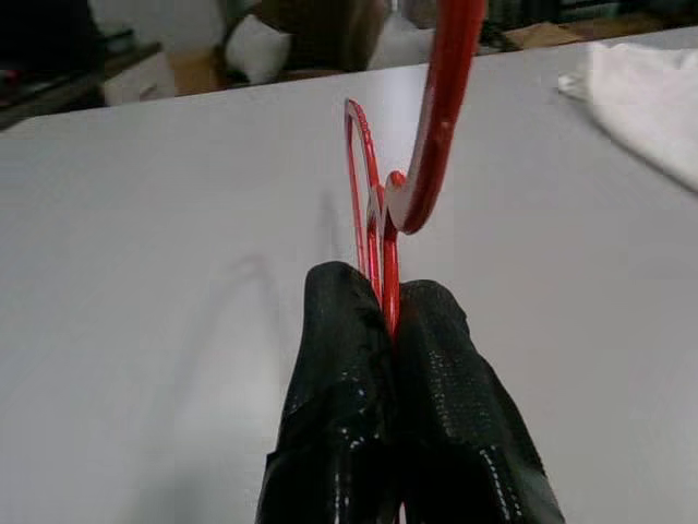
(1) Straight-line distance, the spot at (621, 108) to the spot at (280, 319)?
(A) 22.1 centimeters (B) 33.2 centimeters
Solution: (B) 33.2 centimeters
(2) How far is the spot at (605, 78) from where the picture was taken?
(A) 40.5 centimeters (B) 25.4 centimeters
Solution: (A) 40.5 centimeters
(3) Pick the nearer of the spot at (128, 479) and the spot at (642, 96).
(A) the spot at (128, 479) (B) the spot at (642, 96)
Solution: (A) the spot at (128, 479)
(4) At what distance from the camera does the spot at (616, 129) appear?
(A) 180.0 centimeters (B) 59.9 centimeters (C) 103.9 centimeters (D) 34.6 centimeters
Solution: (D) 34.6 centimeters
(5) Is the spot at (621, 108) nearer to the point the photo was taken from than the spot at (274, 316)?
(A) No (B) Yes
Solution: (A) No
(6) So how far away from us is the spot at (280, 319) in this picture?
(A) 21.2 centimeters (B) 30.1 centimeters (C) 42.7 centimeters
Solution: (A) 21.2 centimeters
